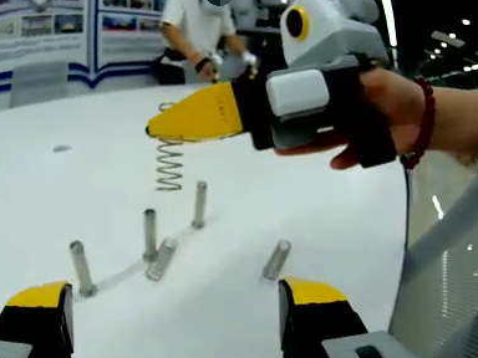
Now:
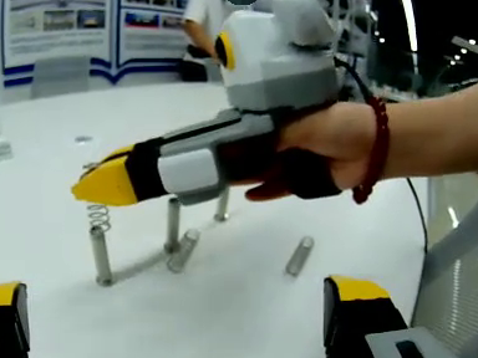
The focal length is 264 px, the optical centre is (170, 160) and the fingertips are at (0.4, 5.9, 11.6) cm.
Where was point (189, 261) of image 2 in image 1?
[167, 269]
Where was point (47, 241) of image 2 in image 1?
[32, 255]
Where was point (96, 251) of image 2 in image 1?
[77, 264]
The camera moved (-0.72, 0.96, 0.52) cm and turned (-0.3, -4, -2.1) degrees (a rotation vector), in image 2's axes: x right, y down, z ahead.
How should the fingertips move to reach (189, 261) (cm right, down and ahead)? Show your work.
In image 1: (167, 269)
Lens distortion: small
With the camera's turn undone = (167, 269) rotated by (0.3, 4, 2.1) degrees = (181, 268)
Disparity in x = 181 - 189 = -8 px, too small to triangulate
Estimated depth ~ 24.0 cm
Right of the camera ~ 1.8 cm
Down from the camera ~ 9.7 cm
From the fingertips = (right, down, depth) - fingertips = (1.8, 9.7, 24.0) - (0.4, 5.9, 11.6) = (1.4, 3.8, 12.4) cm
Between the fingers? no
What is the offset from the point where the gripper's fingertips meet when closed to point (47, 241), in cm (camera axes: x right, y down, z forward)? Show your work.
In image 1: (32, 255)
Lens distortion: too large to triangulate
Estimated depth ~ 25.1 cm
Right of the camera ~ -13.1 cm
Down from the camera ~ 8.7 cm
From the fingertips = (right, down, depth) - fingertips = (-13.1, 8.7, 25.1) - (0.4, 5.9, 11.6) = (-13.5, 2.8, 13.5) cm
Between the fingers? no
